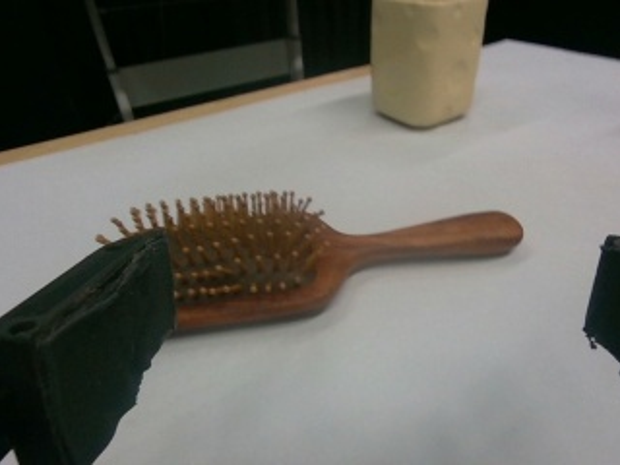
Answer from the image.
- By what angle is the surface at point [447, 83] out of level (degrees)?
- 88°
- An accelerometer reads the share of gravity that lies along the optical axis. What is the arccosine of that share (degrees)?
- 54°
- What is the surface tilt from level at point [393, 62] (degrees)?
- 88°
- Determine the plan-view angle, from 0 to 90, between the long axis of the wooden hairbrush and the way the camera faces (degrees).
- 79°
